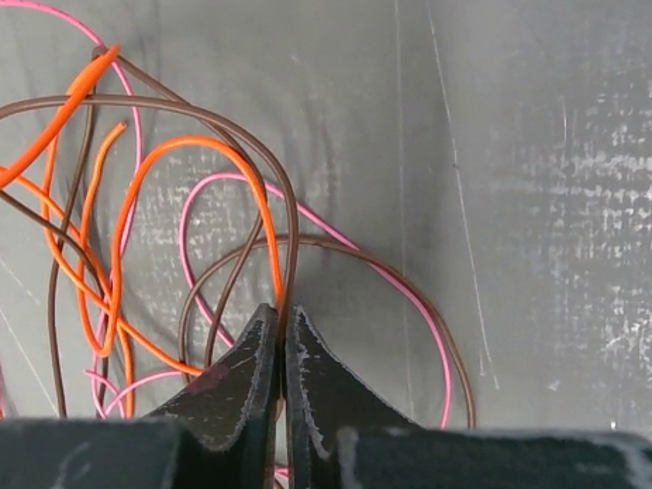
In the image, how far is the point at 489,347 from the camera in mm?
141

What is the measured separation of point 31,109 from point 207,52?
0.190 feet

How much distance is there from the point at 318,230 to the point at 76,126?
0.246ft

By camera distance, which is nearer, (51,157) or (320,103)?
(320,103)

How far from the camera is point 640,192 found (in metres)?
0.122

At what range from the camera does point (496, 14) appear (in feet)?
0.387

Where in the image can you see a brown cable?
[126,100]

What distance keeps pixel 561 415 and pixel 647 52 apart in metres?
0.087

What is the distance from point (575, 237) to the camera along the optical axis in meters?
0.128

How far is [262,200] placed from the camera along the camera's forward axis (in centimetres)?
13.8

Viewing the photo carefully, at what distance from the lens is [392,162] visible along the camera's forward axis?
0.133m

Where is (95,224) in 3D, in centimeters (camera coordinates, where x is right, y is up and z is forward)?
(-6.9, 0.6, 16.0)

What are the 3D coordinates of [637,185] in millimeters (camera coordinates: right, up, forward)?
(67, 13, 121)

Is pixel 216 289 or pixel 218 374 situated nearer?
pixel 218 374

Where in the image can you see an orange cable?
(133, 195)

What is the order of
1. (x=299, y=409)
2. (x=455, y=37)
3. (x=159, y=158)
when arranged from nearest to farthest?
(x=299, y=409) < (x=455, y=37) < (x=159, y=158)

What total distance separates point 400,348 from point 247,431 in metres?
0.084

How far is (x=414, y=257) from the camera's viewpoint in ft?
0.455

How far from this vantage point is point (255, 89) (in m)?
0.136
